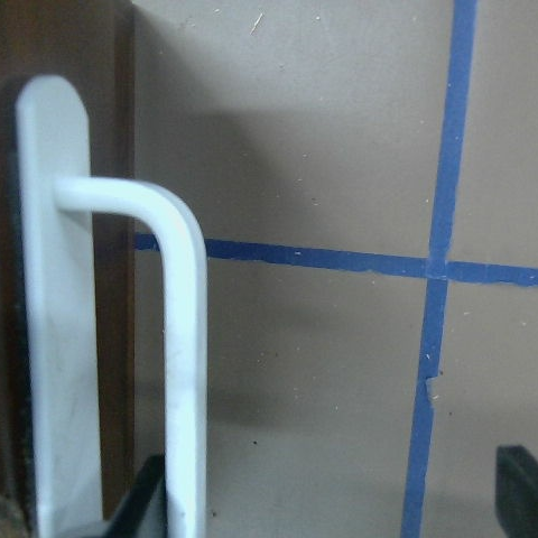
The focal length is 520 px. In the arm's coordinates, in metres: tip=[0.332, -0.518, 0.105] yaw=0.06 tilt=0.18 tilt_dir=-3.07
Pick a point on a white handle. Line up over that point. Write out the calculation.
White handle: at (61, 195)
Where the gripper would land: (358, 362)
Gap right in the picture ≈ -0.067 m
Gap up in the picture ≈ 0.082 m
Picture right, in the arm's axes = (cos(yaw), sin(yaw)) = (cos(0.06), sin(0.06)) = (0.998, 0.060)
Picture up, in the arm's axes = (-sin(yaw), cos(yaw)) = (-0.060, 0.998)
Move = gap right × picture right + gap up × picture up = -0.067 × (0.998, 0.060) + 0.082 × (-0.060, 0.998) = (-0.072, 0.078) m
Goal = tip + move = (0.332, -0.518) + (-0.072, 0.078) = (0.260, -0.440) m
Length of the move = √((-0.072)² + 0.078²) = 0.106 m
Already lined up (within 0.02 m)? 0.106 ≥ 0.02, so no
